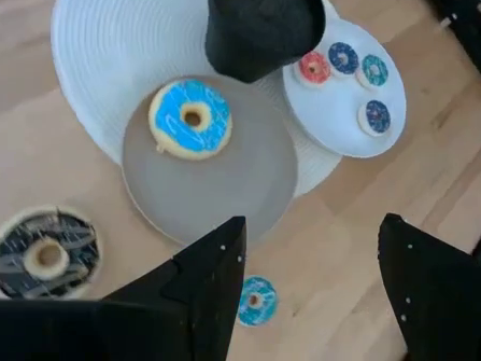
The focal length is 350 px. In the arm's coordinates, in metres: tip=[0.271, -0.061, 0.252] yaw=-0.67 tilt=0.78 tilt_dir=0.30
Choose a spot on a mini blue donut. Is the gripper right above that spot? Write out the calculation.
Mini blue donut: at (256, 299)
Spot straight below the gripper: (146, 256)
Offset right in the image ≈ 0.106 m
Offset up in the image ≈ -0.041 m
Image right, in the arm's axes = (cos(yaw), sin(yaw)) = (cos(-0.67), sin(-0.67)) = (0.784, -0.621)
Image up, in the arm's axes = (-sin(yaw), cos(yaw)) = (0.621, 0.784)
Move = offset right * image right + offset up * image up = 0.106 * (0.784, -0.621) + (-0.041) * (0.621, 0.784) = (0.058, -0.098) m
New position = tip + move = (0.271, -0.061) + (0.058, -0.098) = (0.329, -0.159) m
Length of the move = sqrt(0.058^2 + (-0.098)^2) = 0.114 m
Lined up (within 0.02 m)? 0.114 >= 0.02, so no
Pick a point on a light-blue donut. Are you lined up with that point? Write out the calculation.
Light-blue donut: at (191, 119)
Spot straight below the gripper: (146, 256)
Offset right in the image ≈ 0.028 m
Offset up in the image ≈ 0.137 m
Image right, in the arm's axes = (cos(yaw), sin(yaw)) = (cos(-0.67), sin(-0.67)) = (0.784, -0.621)
Image up, in the arm's axes = (-sin(yaw), cos(yaw)) = (0.621, 0.784)
Move = offset right * image right + offset up * image up = 0.028 * (0.784, -0.621) + 0.137 * (0.621, 0.784) = (0.107, 0.090) m
New position = tip + move = (0.271, -0.061) + (0.107, 0.090) = (0.378, 0.029) m
Length of the move = sqrt(0.107^2 + 0.090^2) = 0.140 m
Lined up (within 0.02 m)? 0.140 >= 0.02, so no
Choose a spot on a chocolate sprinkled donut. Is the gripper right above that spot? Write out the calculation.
Chocolate sprinkled donut: at (41, 254)
Spot straight below the gripper: (146, 256)
Offset right in the image ≈ -0.084 m
Offset up in the image ≈ 0.000 m
Image right, in the arm's axes = (cos(yaw), sin(yaw)) = (cos(-0.67), sin(-0.67)) = (0.784, -0.621)
Image up, in the arm's axes = (-sin(yaw), cos(yaw)) = (0.621, 0.784)
Move = offset right * image right + offset up * image up = -0.084 * (0.784, -0.621) + 0.000 * (0.621, 0.784) = (-0.066, 0.052) m
New position = tip + move = (0.271, -0.061) + (-0.066, 0.052) = (0.205, -0.009) m
Length of the move = sqrt((-0.066)^2 + 0.052^2) = 0.084 m
Lined up (within 0.02 m)? 0.084 >= 0.02, so no
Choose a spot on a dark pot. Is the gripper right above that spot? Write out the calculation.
Dark pot: at (260, 22)
Spot straight below the gripper: (146, 256)
Offset right in the image ≈ 0.072 m
Offset up in the image ≈ 0.222 m
Image right, in the arm's axes = (cos(yaw), sin(yaw)) = (cos(-0.67), sin(-0.67)) = (0.784, -0.621)
Image up, in the arm's axes = (-sin(yaw), cos(yaw)) = (0.621, 0.784)
Move = offset right * image right + offset up * image up = 0.072 * (0.784, -0.621) + 0.222 * (0.621, 0.784) = (0.194, 0.129) m
New position = tip + move = (0.271, -0.061) + (0.194, 0.129) = (0.465, 0.068) m
Length of the move = sqrt(0.194^2 + 0.129^2) = 0.233 m
Lined up (within 0.02 m)? 0.233 >= 0.02, so no
